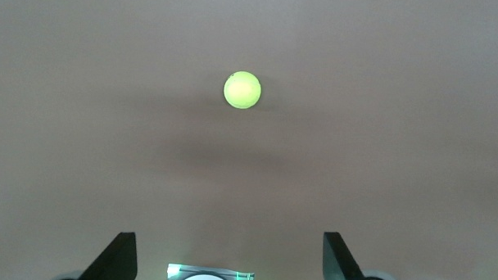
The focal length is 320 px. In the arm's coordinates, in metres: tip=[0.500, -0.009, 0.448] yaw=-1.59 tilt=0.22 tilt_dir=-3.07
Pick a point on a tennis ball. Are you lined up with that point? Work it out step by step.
Tennis ball: at (242, 85)
Going straight down, the gripper lands at: (239, 83)
Gap right in the picture ≈ 0.004 m
Gap up in the picture ≈ -0.004 m
Picture right, in the arm's axes = (cos(yaw), sin(yaw)) = (cos(-1.59), sin(-1.59)) = (-0.019, -1.000)
Picture up, in the arm's axes = (-sin(yaw), cos(yaw)) = (1.000, -0.019)
Move = gap right * picture right + gap up * picture up = 0.004 * (-0.019, -1.000) + (-0.004) * (1.000, -0.019) = (-0.004, -0.004) m
Target = tip + move = (0.500, -0.009) + (-0.004, -0.004) = (0.496, -0.013) m
Length of the move = sqrt((-0.004)^2 + (-0.004)^2) = 0.006 m
Lined up (within 0.02 m)? 0.006 < 0.02, so yes
